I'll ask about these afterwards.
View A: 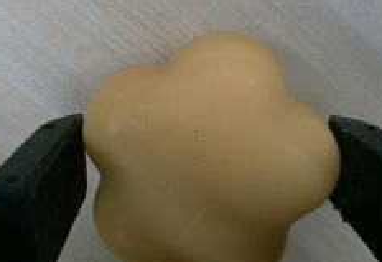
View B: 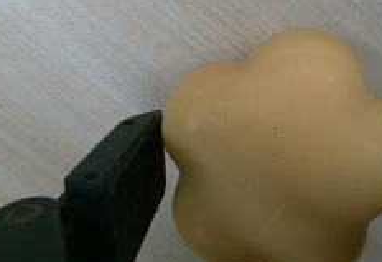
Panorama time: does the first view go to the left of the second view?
No.
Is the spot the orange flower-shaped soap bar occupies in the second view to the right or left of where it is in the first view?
Right.
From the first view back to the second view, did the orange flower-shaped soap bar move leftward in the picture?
No.
